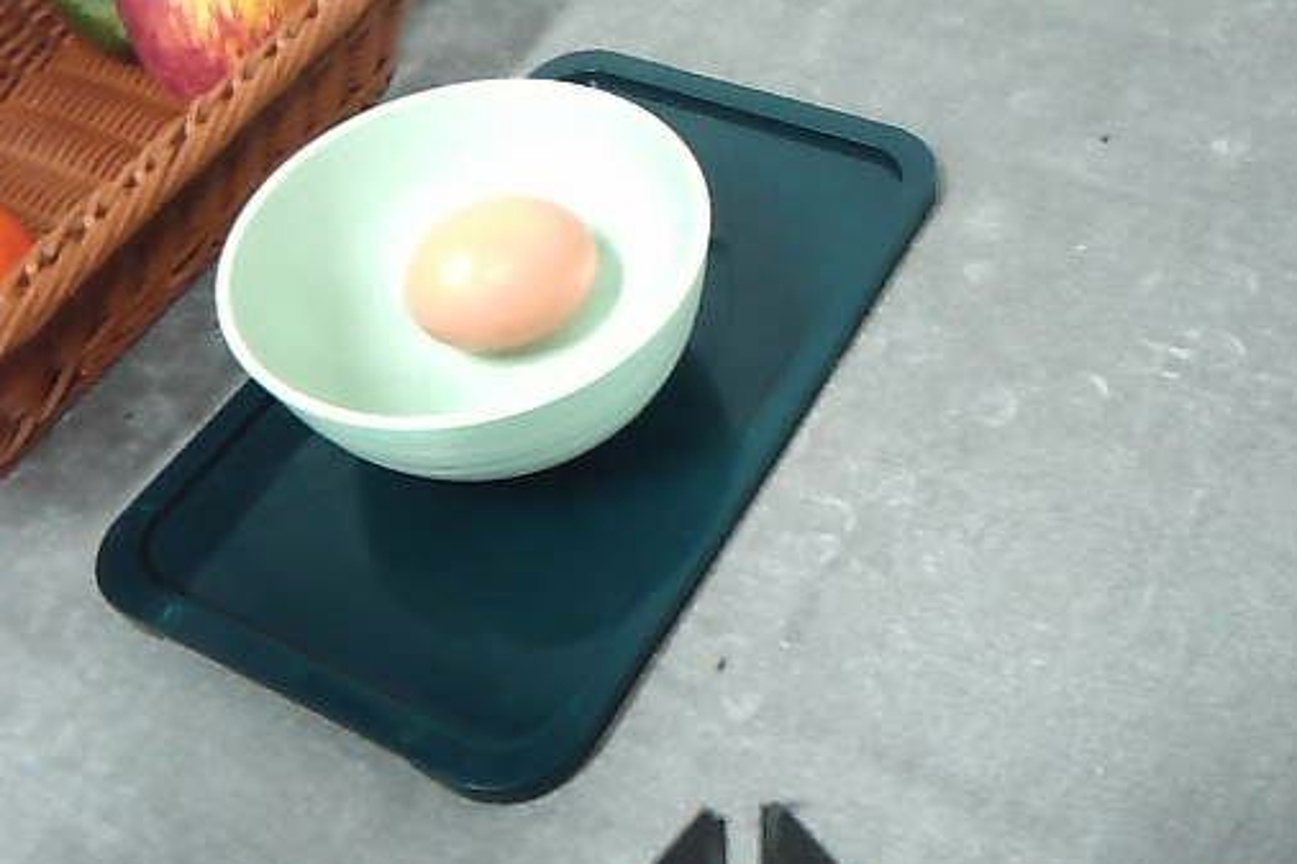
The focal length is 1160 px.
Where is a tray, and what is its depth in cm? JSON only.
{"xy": [475, 624], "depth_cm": 31.7}
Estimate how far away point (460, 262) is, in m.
0.342
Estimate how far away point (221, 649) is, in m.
0.315
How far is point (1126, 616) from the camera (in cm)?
30.8
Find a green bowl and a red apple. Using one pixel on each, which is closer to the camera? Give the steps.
Green bowl: at (321, 329), depth ≈ 33.3 cm
Red apple: at (190, 8), depth ≈ 37.8 cm
Depths: 33.3 < 37.8
Closer: green bowl
